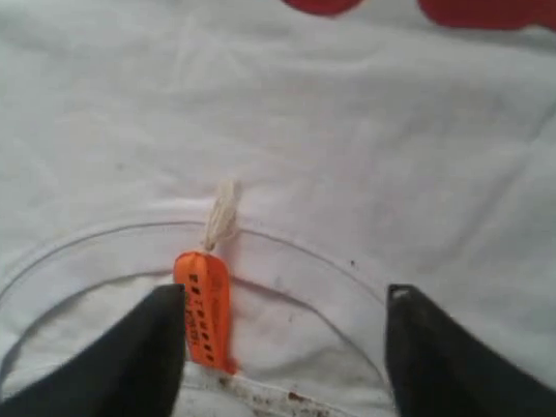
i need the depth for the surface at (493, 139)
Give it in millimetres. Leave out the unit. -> 164
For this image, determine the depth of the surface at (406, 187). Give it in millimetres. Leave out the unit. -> 172
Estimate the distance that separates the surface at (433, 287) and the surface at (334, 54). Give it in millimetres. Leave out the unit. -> 86
